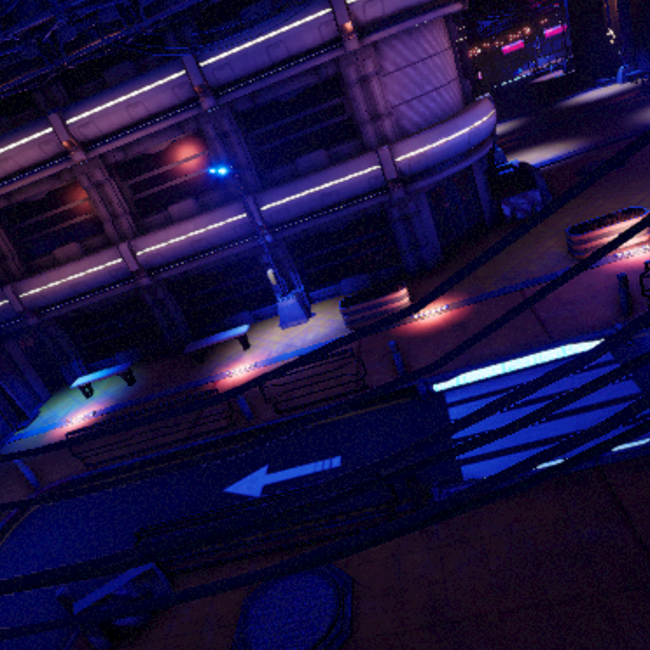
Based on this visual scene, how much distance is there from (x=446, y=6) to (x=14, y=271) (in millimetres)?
18135

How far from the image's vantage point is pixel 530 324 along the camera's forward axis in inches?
570

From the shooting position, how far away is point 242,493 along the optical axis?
12713mm

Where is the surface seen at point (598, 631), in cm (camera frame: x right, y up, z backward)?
(350, -393, -692)

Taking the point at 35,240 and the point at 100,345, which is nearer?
the point at 35,240

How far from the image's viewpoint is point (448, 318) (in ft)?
54.0

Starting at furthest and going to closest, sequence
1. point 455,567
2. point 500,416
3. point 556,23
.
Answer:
point 556,23 → point 500,416 → point 455,567

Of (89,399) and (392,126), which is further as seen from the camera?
(89,399)

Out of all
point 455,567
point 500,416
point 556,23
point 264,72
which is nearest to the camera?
point 455,567

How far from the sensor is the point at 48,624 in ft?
7.45

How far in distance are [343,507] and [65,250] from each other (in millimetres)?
16013

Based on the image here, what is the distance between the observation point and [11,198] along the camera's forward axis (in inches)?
832

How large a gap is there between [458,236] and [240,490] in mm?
13310

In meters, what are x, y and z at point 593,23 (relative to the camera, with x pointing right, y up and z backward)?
(21.84, 24.36, -46.07)

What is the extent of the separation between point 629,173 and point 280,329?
1508cm

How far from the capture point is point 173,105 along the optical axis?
1862 centimetres

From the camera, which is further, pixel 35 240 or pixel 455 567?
pixel 35 240

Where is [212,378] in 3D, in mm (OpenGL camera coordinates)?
(-3768, -1835, -18814)

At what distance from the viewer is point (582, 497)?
29.2ft

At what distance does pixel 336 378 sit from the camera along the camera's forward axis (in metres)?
14.4

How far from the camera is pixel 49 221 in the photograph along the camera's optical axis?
21.5 m

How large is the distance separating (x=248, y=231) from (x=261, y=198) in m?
1.29

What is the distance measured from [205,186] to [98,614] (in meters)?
19.6
